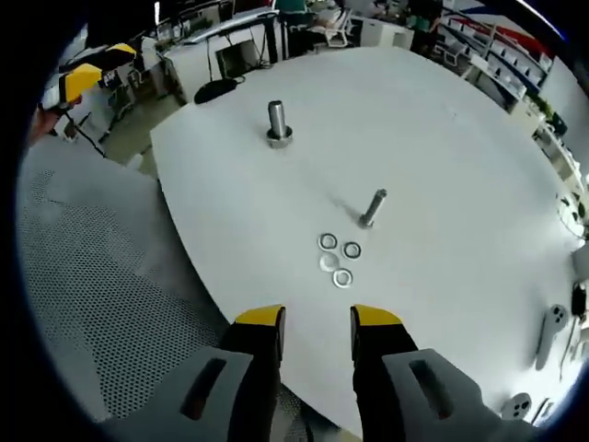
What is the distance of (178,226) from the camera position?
8.17 inches

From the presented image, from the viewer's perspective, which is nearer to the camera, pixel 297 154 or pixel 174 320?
pixel 174 320

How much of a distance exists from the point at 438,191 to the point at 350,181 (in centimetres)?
12.8

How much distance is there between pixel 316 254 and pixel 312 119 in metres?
0.220

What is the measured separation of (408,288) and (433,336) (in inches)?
2.53

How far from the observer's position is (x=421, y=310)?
160 mm

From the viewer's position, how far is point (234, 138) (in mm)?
273

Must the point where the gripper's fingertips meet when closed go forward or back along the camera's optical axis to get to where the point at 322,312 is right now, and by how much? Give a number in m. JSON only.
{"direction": "forward", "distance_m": 0.038}

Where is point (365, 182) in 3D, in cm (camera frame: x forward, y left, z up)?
(22.8, -6.9, 4.7)

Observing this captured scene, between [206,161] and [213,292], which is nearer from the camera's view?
[213,292]

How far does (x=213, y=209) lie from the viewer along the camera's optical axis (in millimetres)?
217

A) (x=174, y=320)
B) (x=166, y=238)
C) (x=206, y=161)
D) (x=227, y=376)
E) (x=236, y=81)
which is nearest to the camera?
(x=227, y=376)

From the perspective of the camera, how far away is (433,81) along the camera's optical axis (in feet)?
1.375

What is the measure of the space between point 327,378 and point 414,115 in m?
0.435

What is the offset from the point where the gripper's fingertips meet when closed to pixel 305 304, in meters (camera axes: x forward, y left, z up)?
(0.042, 0.015, -0.021)

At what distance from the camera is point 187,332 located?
0.512 ft

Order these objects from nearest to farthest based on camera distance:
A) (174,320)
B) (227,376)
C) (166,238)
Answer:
(227,376) < (174,320) < (166,238)

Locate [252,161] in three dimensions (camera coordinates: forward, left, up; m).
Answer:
(0.248, 0.077, 0.081)

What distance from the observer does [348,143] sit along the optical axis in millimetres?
259

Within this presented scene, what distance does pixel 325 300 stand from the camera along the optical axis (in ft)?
0.561

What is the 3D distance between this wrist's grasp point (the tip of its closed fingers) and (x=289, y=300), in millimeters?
56

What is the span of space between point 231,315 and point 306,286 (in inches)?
3.16

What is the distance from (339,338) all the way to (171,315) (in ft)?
0.603

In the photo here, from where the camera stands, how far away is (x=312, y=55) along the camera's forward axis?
18.23 inches

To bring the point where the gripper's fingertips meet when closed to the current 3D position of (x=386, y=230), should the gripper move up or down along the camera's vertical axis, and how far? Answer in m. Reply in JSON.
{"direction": "up", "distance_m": 0.046}

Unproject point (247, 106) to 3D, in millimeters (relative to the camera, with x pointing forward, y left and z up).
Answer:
(316, 120, 223)

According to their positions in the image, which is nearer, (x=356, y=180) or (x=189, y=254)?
(x=189, y=254)
